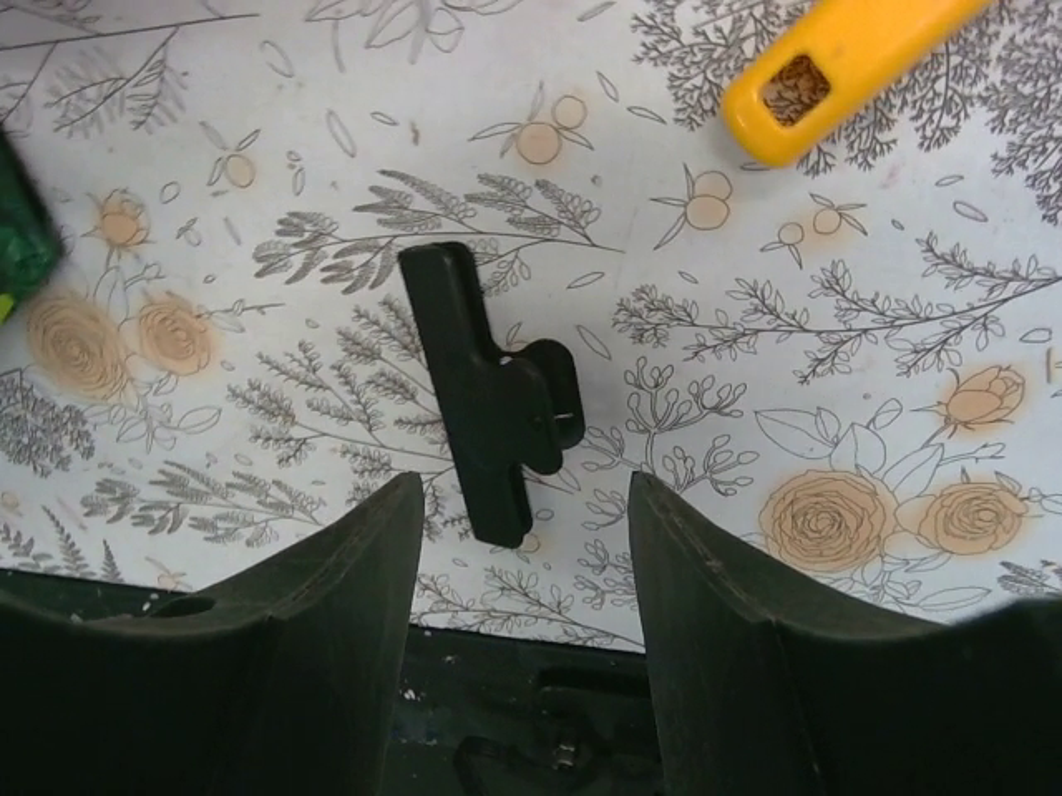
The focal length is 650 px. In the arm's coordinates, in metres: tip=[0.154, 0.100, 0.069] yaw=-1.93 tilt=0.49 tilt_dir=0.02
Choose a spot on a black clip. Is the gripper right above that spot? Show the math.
Black clip: pixel (510, 405)
Spot straight below the gripper: (553, 420)
Gap right in the image ≈ -0.013 m
Gap up in the image ≈ 0.003 m
Image right, in the arm's axes = (cos(yaw), sin(yaw)) = (cos(-1.93), sin(-1.93)) = (-0.352, -0.936)
Image up, in the arm's axes = (-sin(yaw), cos(yaw)) = (0.936, -0.352)
Move = gap right · image right + gap up · image up = -0.013 · (-0.352, -0.936) + 0.003 · (0.936, -0.352) = (0.007, 0.011) m
Goal = tip + move = (0.154, 0.100) + (0.007, 0.011) = (0.161, 0.111) m
Length of the move = √(0.007² + 0.011²) = 0.013 m
Lined up (within 0.02 m)? 0.013 < 0.02, so yes
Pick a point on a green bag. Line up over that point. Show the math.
Green bag: pixel (30, 247)
Spot straight below the gripper: (553, 420)
Gap right in the image ≈ -0.165 m
Gap up in the image ≈ 0.042 m
Image right, in the arm's axes = (cos(yaw), sin(yaw)) = (cos(-1.93), sin(-1.93)) = (-0.352, -0.936)
Image up, in the arm's axes = (-sin(yaw), cos(yaw)) = (0.936, -0.352)
Move = gap right · image right + gap up · image up = -0.165 · (-0.352, -0.936) + 0.042 · (0.936, -0.352) = (0.097, 0.140) m
Goal = tip + move = (0.154, 0.100) + (0.097, 0.140) = (0.251, 0.240) m
Length of the move = √(0.097² + 0.140²) = 0.170 m
Lined up before the move (within 0.02 m)? 0.170 ≥ 0.02, so no
